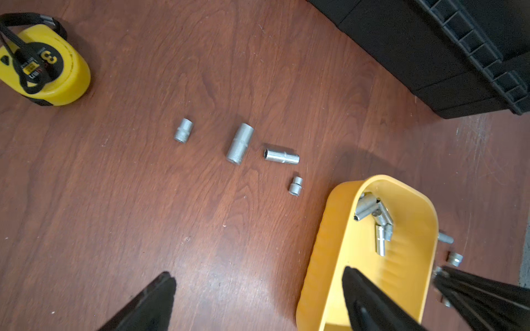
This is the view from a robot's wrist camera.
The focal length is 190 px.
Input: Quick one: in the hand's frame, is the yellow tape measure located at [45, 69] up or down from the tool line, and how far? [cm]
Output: up 8.8
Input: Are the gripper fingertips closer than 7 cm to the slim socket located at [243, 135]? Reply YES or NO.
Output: NO
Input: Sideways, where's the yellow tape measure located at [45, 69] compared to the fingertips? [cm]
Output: left 18.6
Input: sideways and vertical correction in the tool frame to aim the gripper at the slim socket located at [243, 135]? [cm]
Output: left 2.1; up 2.1
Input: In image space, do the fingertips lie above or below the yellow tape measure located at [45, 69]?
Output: below
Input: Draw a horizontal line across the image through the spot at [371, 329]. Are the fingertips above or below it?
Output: above
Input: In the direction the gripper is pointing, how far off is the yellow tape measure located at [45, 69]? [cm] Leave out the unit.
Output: 11.7
